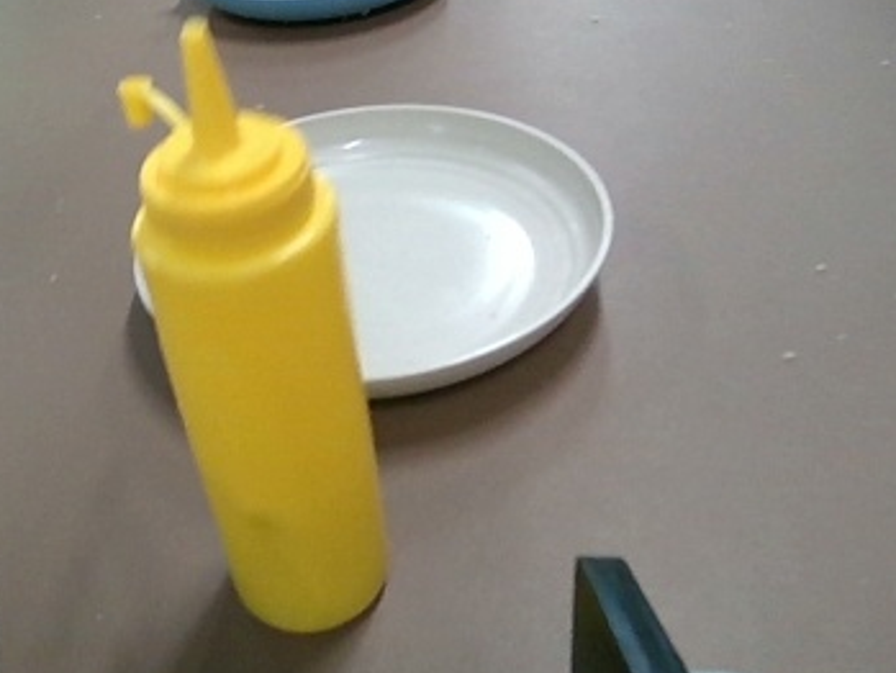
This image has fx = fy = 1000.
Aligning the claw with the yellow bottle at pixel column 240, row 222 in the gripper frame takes 1.3 cm left and 5.3 cm up.
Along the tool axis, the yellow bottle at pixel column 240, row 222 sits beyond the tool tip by 5.0 cm.
